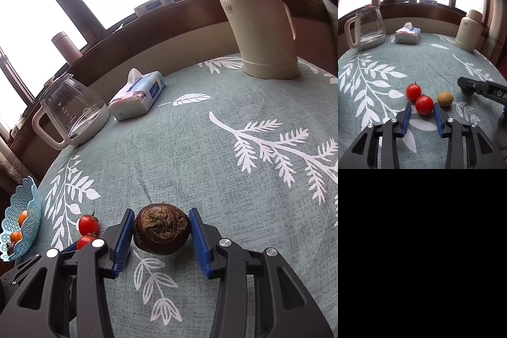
Q: In terms of distance to the camera, which is greater: the spot at pixel (270, 104) or the spot at pixel (88, 52)? Return JSON.
A: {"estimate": "spot at pixel (88, 52)"}
Q: the spot at pixel (107, 117) vs the spot at pixel (170, 273), which is further away
Return JSON.
A: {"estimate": "spot at pixel (107, 117)"}
Q: Depth estimate for the spot at pixel (276, 181), please. In mm, please. Return JSON.
A: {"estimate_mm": 114}
Q: How far away from the viewer does the spot at pixel (79, 124) sit? In mm, please. Return JSON.
A: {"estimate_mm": 371}
Q: Between the spot at pixel (276, 181) and the spot at pixel (79, 124), what's the distance? In mm, please. Return JSON.
A: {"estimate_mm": 441}
